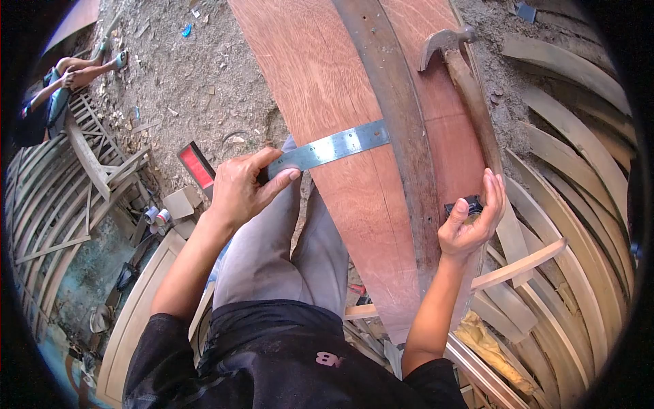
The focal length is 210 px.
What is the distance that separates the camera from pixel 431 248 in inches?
13.16

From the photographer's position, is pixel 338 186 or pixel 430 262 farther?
pixel 430 262

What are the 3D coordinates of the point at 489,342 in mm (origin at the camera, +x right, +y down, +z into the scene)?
(1174, 966, 893)

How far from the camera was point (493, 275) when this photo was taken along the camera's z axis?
0.435m

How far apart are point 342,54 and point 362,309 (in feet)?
1.991

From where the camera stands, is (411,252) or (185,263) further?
(411,252)

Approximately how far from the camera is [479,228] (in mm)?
231

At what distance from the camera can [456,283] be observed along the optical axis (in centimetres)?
29.7

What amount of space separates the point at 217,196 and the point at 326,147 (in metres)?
0.166

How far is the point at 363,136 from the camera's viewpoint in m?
0.255

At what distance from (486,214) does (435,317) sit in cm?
21.4

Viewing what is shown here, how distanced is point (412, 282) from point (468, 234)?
0.215 meters

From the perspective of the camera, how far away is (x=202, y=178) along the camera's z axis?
0.296 metres

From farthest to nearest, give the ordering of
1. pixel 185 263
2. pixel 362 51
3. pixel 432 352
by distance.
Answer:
1. pixel 432 352
2. pixel 185 263
3. pixel 362 51

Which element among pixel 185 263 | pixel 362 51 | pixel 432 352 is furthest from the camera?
pixel 432 352

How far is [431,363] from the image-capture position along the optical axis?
0.276 metres

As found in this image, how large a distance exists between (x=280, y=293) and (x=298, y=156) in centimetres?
30.9

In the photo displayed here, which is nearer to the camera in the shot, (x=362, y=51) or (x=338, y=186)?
(x=362, y=51)

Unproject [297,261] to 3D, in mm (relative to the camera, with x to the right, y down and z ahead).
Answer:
(-83, 161, 607)

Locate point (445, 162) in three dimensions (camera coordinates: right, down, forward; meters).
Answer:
(0.175, -0.065, 0.263)

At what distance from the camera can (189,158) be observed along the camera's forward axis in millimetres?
275

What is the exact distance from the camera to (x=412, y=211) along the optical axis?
0.302 m

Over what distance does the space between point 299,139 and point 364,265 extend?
26.9 centimetres
